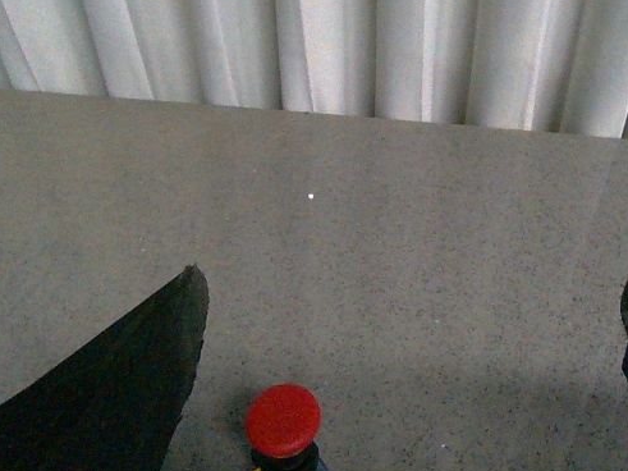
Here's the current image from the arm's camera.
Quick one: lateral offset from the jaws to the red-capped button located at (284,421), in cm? 4.6 centimetres left
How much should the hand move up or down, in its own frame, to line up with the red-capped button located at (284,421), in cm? 14.8 centimetres down
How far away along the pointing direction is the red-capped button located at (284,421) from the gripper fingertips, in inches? ~2.8 inches
